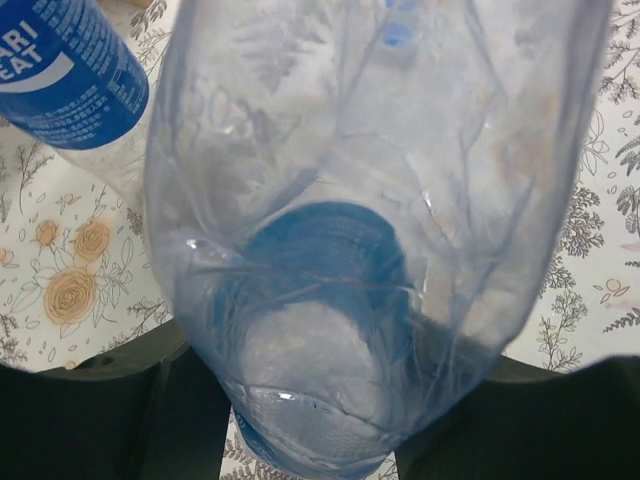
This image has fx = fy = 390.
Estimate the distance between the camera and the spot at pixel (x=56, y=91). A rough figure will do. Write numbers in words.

Fifteen centimetres.

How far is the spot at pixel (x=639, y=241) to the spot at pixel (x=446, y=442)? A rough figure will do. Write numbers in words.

Twenty-three centimetres.

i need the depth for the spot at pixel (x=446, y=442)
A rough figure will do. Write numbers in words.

Seven centimetres.

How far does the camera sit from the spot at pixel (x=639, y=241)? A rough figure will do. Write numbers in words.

Twenty-three centimetres.

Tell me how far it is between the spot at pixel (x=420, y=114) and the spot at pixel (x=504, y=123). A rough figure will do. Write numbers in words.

Six centimetres.

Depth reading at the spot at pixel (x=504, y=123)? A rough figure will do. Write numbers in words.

Twenty-six centimetres.

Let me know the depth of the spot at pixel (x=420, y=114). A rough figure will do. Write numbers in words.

Twenty-six centimetres.

